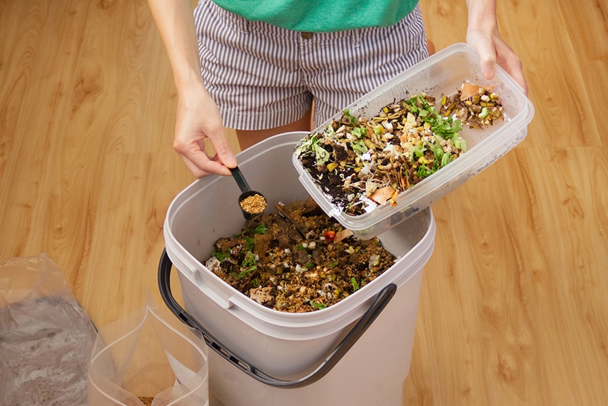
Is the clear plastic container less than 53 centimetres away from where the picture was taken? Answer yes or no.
No
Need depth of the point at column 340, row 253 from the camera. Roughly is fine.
138 centimetres
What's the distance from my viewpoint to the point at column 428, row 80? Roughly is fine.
140 centimetres
